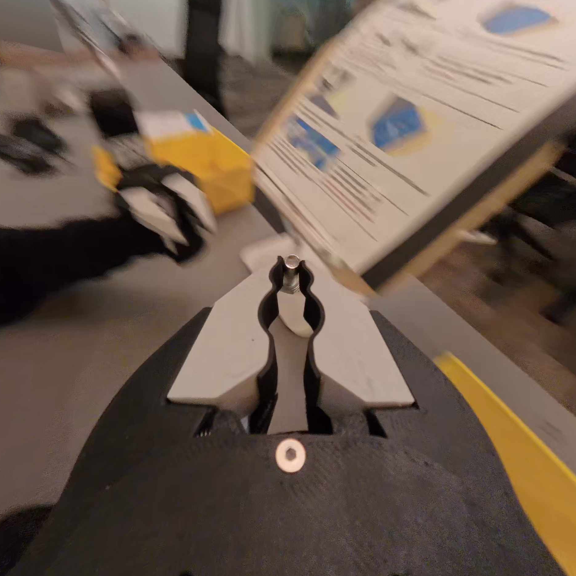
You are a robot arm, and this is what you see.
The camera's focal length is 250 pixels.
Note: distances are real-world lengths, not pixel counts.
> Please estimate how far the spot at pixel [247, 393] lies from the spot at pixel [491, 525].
roughly 5.3 centimeters
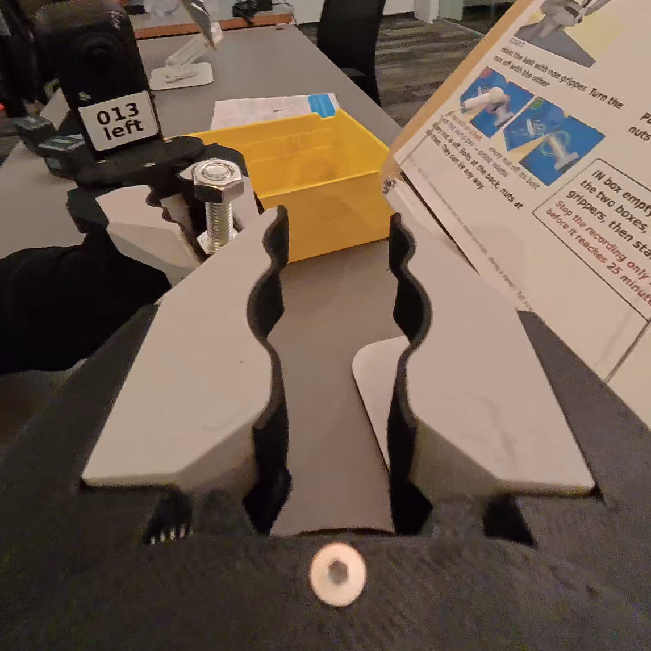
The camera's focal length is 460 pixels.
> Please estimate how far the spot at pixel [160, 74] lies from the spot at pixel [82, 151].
roughly 62.9 centimeters
